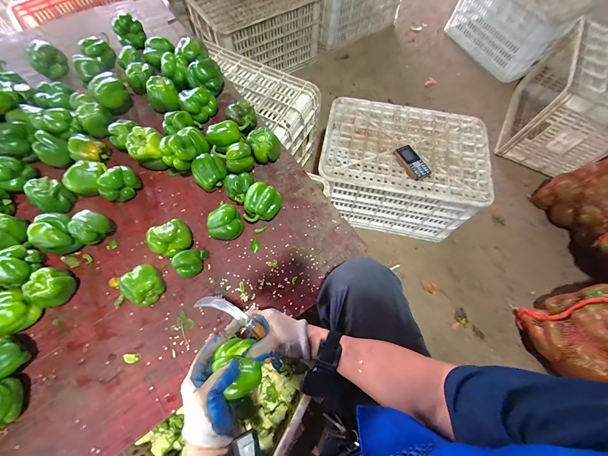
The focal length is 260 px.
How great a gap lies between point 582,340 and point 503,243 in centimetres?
34.8

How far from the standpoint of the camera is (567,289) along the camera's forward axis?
88.2cm

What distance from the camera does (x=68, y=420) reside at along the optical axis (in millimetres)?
457

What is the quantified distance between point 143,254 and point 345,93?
115.4 centimetres

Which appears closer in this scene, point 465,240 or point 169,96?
point 169,96

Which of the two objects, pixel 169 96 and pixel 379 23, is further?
pixel 379 23

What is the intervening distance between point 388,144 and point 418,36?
1.23 m

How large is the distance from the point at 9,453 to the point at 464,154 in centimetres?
121.2

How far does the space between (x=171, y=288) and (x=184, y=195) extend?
0.23 metres

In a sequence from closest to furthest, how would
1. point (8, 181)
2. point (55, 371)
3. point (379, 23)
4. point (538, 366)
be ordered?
point (55, 371)
point (8, 181)
point (538, 366)
point (379, 23)

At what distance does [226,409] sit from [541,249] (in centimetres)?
110.2

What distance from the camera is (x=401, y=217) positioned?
0.88m

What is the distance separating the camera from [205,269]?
1.900ft

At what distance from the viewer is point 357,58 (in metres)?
1.34

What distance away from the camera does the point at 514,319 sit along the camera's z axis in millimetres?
848

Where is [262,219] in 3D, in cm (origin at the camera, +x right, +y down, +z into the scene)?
(-10.0, -2.0, 62.0)

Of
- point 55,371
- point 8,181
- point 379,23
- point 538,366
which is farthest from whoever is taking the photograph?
point 379,23

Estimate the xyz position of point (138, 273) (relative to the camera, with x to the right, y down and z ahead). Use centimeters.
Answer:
(-33.1, 9.0, 52.1)

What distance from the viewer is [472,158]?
2.592 feet

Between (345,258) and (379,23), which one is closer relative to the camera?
(345,258)

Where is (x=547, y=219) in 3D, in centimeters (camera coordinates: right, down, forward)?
(90.5, -3.3, 96.9)

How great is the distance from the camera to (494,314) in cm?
87.7

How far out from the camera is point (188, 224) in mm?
616
